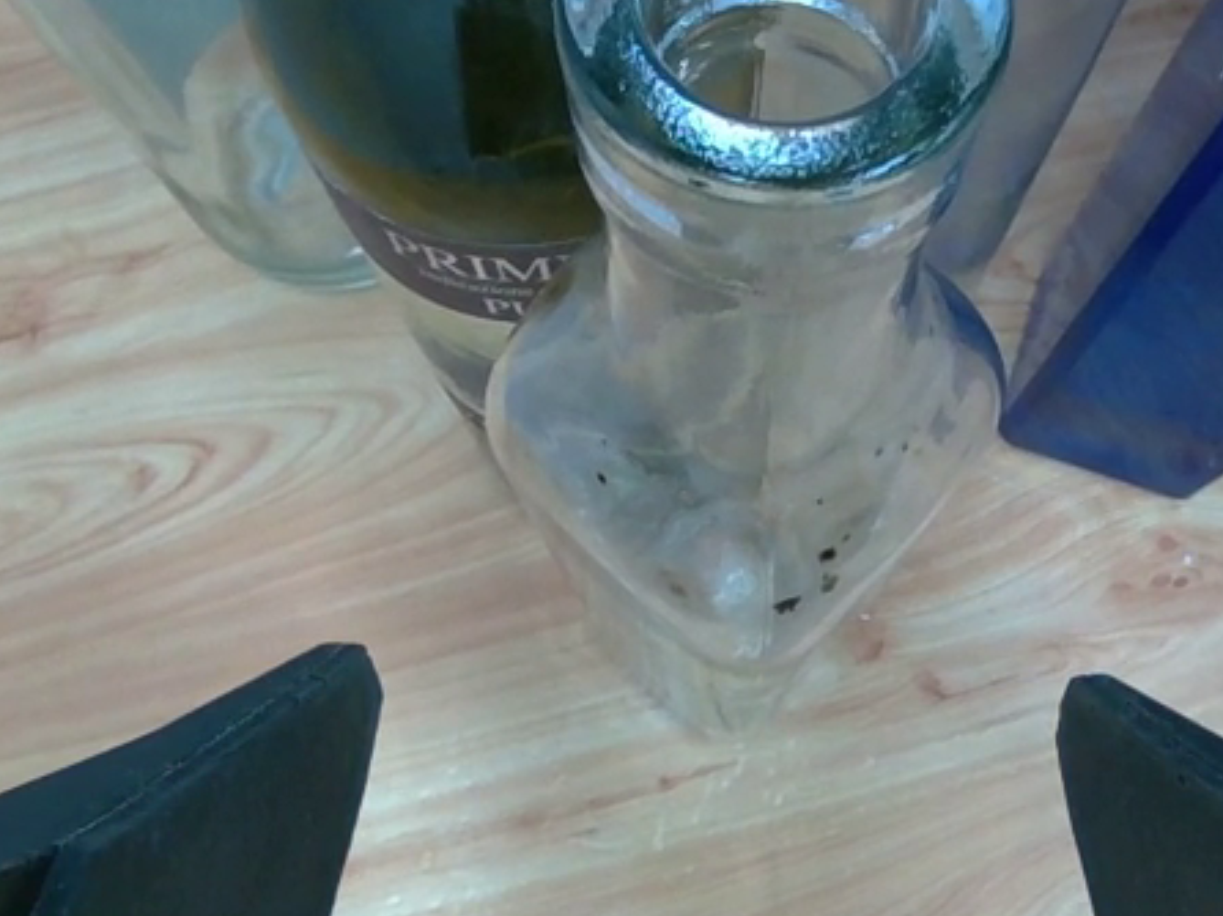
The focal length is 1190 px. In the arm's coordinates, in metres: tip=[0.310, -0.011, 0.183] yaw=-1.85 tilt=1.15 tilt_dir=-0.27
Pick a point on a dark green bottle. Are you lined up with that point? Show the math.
Dark green bottle: pixel (445, 91)
Spot straight below the gripper: (727, 791)
Error right in the image ≈ -0.033 m
Error up in the image ≈ 0.069 m
Image right, in the arm's axes = (cos(yaw), sin(yaw)) = (cos(-1.85), sin(-1.85)) = (-0.276, -0.961)
Image up, in the arm's axes = (-sin(yaw), cos(yaw)) = (0.961, -0.276)
Move = error right × image right + error up × image up = -0.033 × (-0.276, -0.961) + 0.069 × (0.961, -0.276) = (0.075, 0.013) m
New position = tip + move = (0.310, -0.011) + (0.075, 0.013) = (0.385, 0.002) m
Distance to move = √(0.075² + 0.013²) = 0.076 m
Lined up (within 0.02 m)? 0.076 ≥ 0.02, so no
